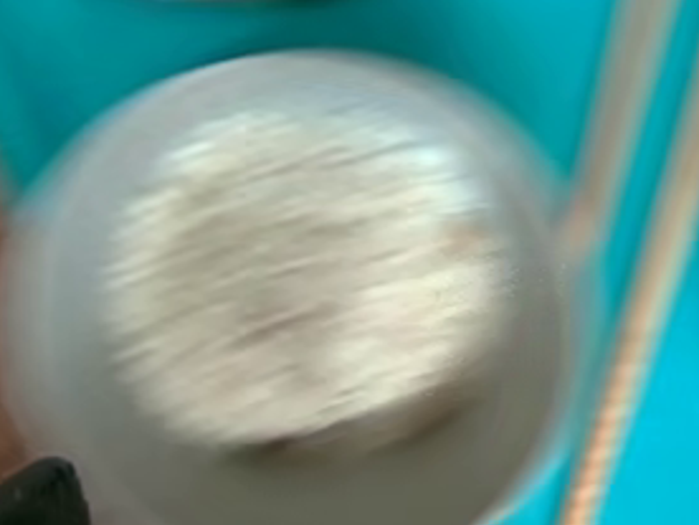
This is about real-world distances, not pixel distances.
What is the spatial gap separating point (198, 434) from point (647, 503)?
0.133 meters

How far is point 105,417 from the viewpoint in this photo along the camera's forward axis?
195mm

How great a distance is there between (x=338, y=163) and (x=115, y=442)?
0.268 feet

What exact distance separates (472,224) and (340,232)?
31 millimetres

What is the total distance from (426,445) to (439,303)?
0.121ft

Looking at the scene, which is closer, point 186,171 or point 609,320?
point 186,171

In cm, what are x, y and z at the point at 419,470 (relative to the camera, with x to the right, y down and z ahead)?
(1.8, 5.1, 20.7)

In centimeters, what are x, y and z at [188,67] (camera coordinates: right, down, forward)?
(-3.9, -4.8, 20.3)

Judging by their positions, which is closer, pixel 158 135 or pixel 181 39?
pixel 158 135

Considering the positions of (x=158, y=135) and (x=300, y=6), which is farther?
(x=300, y=6)

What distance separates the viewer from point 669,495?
9.52 inches

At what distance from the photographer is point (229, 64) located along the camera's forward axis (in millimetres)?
181

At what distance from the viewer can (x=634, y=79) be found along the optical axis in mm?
201

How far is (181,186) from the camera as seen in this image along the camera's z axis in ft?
0.614

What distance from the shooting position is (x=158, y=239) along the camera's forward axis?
0.195 meters

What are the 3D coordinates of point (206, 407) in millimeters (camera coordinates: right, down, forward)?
(-35, 36, 211)

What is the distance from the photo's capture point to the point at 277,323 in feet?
0.672

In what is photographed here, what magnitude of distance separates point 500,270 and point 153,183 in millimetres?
82

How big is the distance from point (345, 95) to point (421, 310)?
0.055 metres

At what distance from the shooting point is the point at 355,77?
187mm

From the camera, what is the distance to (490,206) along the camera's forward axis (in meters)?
0.193

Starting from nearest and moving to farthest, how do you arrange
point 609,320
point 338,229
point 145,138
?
1. point 145,138
2. point 338,229
3. point 609,320

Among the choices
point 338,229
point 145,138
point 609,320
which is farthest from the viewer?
point 609,320
